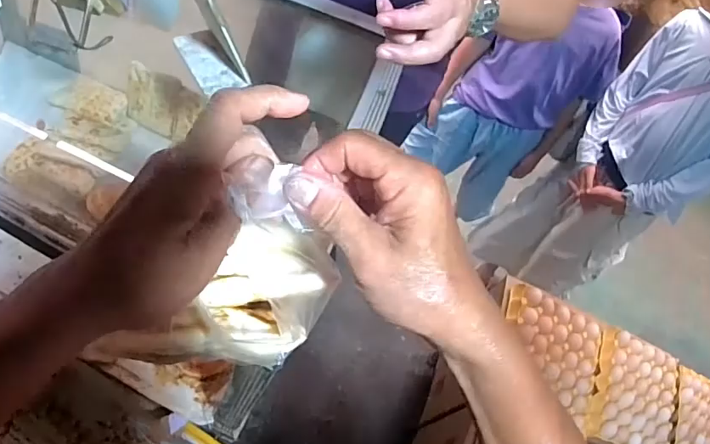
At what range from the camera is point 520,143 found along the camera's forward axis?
1284mm

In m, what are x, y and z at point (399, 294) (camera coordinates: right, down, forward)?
(0.024, 0.037, 0.270)

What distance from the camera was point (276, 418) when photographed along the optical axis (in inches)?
59.38

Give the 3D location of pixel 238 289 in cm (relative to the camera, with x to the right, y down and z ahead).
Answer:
(-7.5, 4.4, 33.2)

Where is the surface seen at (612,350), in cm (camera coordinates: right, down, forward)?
(63.4, 29.8, 111.7)

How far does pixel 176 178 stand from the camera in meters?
0.232

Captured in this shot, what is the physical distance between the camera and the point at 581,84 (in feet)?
3.694

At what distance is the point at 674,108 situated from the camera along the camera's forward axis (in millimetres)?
963

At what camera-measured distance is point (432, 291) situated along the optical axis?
271 mm

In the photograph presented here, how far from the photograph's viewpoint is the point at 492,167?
1389mm

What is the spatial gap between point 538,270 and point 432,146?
45.4 centimetres

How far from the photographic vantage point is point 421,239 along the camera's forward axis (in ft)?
0.880

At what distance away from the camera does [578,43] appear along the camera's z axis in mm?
1043
